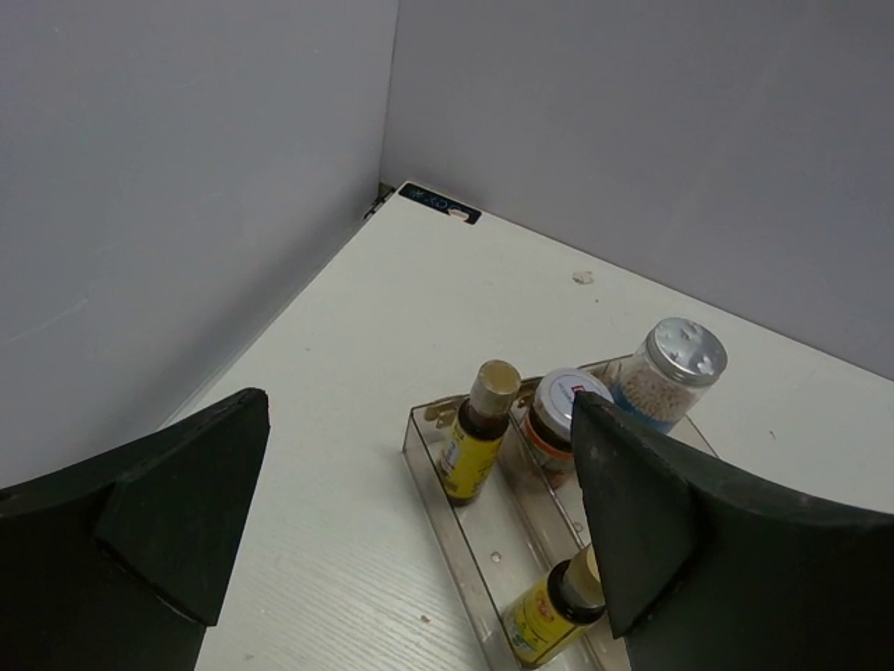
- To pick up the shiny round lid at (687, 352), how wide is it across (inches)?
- 2.2 inches.
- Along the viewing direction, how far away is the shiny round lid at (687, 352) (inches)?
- 15.7 inches.
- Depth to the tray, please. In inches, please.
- 17.8 inches.
